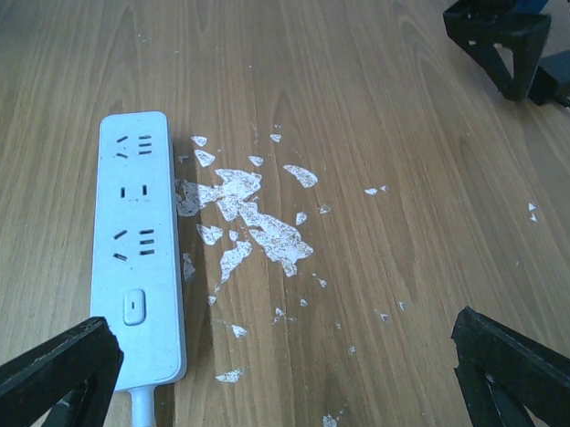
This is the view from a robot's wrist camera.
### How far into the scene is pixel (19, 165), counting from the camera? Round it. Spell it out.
Ten inches.

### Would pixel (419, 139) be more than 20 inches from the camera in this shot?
No.

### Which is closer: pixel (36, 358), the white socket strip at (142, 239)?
Pixel (36, 358).

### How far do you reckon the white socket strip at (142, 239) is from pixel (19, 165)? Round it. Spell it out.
Five inches.

